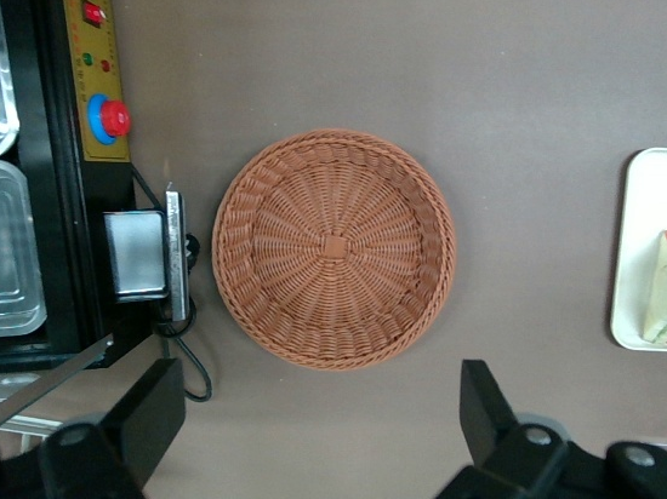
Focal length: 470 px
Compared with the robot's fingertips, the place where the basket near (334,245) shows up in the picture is higher.
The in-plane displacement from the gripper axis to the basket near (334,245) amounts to 2 centimeters to the left and 6 centimeters down.
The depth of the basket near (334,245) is 60 centimeters.
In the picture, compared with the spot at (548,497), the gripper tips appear higher.
